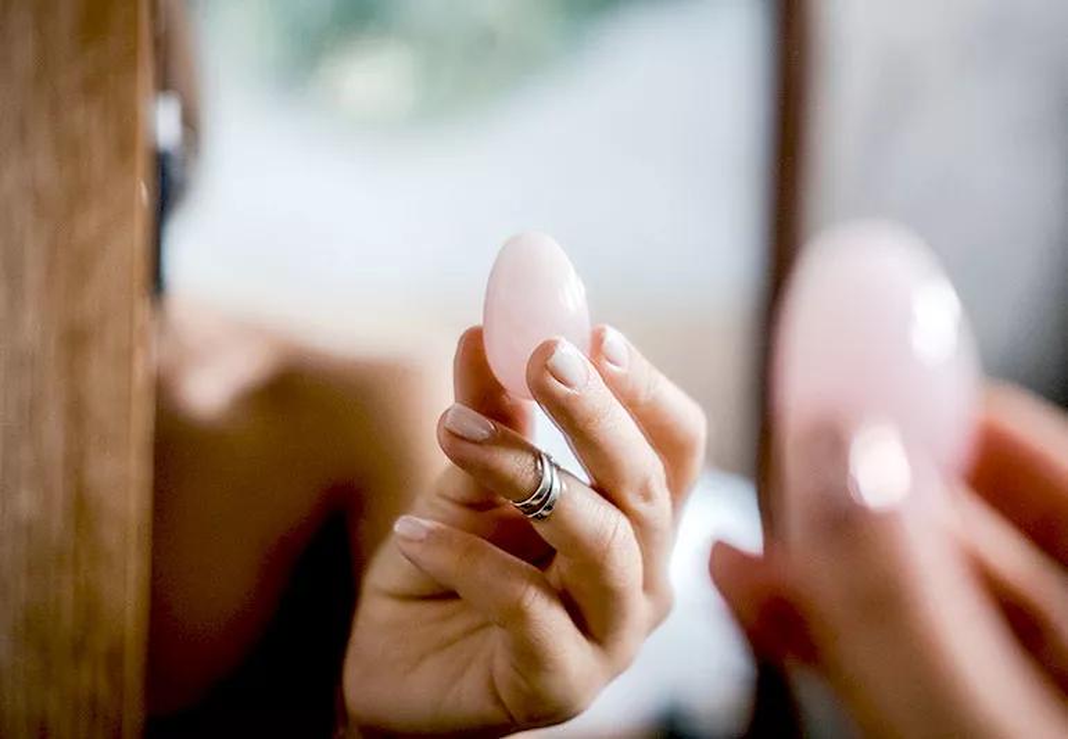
**Let me know the depth of the stacked silver ring at (543, 491). [millimetres] Roughly is fine. Digits only.**
338

